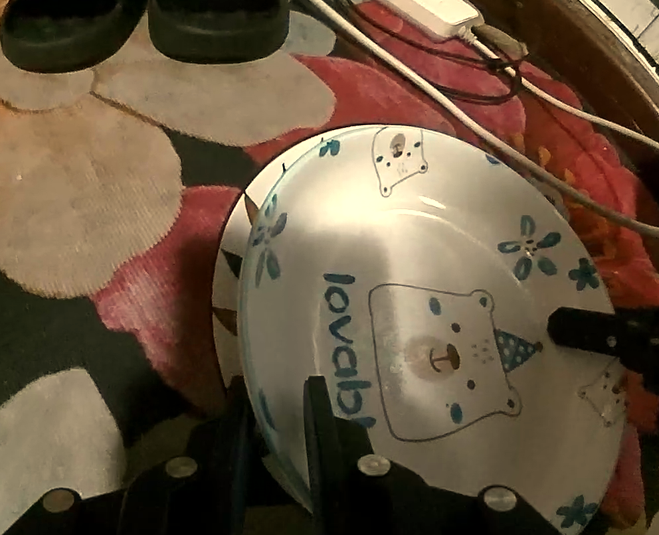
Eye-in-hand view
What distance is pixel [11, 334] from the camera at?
Around 5.3 inches.
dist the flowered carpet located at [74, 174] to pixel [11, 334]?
About 3.3 inches, straight-line.
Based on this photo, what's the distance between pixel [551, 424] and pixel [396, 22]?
Around 13.3 inches.
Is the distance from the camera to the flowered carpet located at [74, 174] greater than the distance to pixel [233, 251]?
yes
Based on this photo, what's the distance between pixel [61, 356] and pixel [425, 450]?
That's roughly 5.9 inches.
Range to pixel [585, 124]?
14.9 inches from the camera.
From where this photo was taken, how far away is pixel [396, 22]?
I'd say 12.7 inches.
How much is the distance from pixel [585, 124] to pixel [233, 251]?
It's about 17.1 inches.
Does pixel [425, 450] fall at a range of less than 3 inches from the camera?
no
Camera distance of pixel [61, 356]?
5.5 inches or so.
